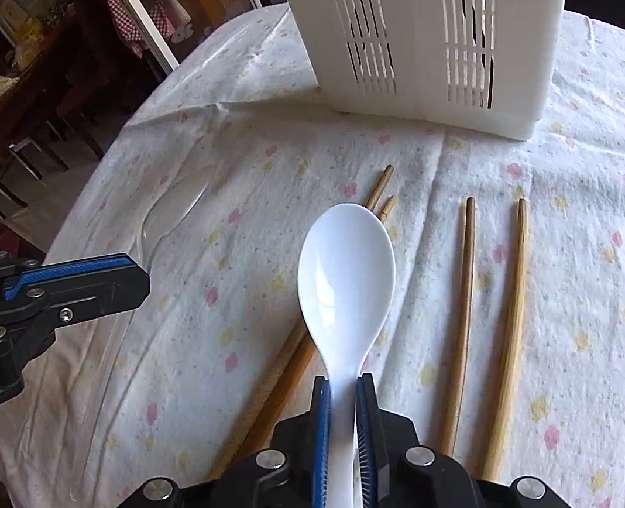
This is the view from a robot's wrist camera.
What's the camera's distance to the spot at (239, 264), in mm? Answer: The spot at (239, 264) sits about 186 mm away.
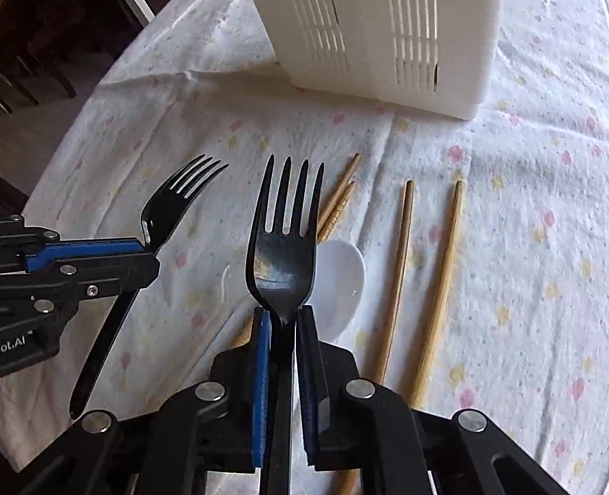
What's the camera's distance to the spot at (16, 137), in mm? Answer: The spot at (16, 137) sits about 1735 mm away.
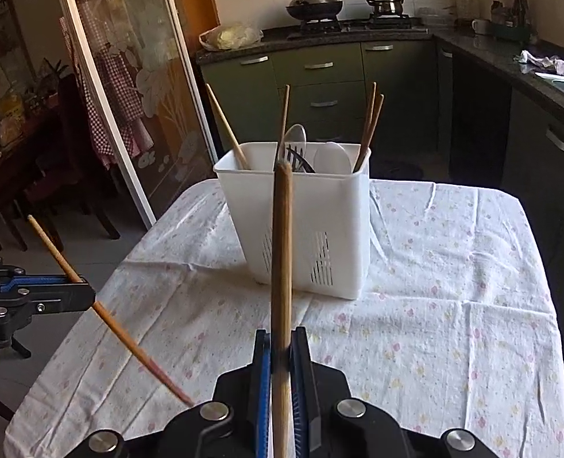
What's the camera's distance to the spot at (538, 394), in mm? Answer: The spot at (538, 394) sits about 237 mm away.
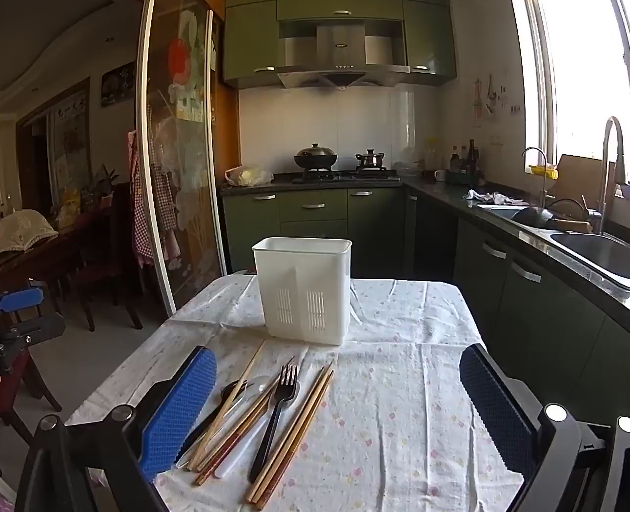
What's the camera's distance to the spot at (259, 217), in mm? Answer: The spot at (259, 217) sits about 2052 mm away.
